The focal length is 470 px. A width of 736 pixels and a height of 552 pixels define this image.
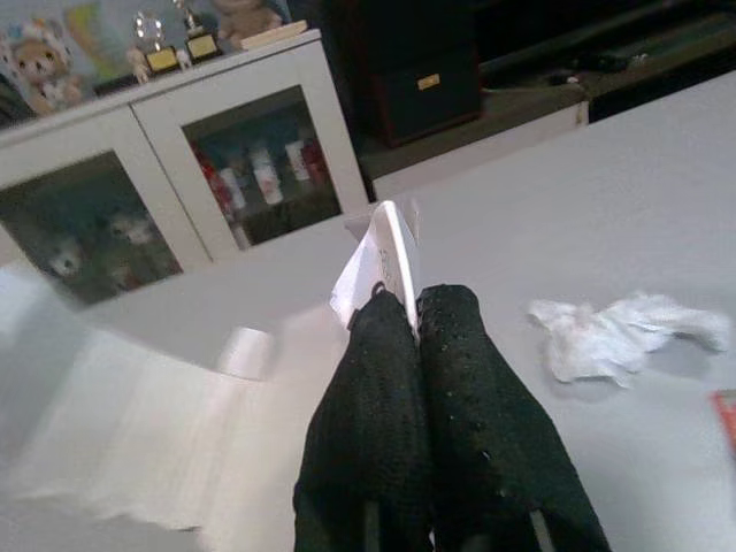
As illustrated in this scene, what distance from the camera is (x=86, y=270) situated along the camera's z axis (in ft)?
3.345

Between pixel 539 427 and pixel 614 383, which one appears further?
pixel 614 383

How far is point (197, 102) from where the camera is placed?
873 millimetres

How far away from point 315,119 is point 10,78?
0.674 metres

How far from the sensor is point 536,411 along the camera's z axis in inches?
2.59

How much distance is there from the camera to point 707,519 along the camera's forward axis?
19.6 cm

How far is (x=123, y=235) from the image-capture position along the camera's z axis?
103.0cm

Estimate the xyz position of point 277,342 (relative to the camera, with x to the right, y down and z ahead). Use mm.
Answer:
(-78, 50, 379)

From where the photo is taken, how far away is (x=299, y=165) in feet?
3.496

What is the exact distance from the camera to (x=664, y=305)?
28.0 centimetres

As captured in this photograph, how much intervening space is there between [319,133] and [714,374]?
845mm

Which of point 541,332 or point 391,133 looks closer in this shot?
point 541,332

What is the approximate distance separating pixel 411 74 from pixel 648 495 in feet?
3.143

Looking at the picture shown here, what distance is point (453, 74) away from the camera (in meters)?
1.024

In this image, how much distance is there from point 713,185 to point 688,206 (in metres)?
0.041

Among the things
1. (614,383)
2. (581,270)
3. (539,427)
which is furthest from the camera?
(581,270)

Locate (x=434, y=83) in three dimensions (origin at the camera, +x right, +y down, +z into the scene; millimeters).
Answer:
(130, -432, 1023)

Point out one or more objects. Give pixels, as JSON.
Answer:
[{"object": "white paper scrap", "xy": [377, 262]}]
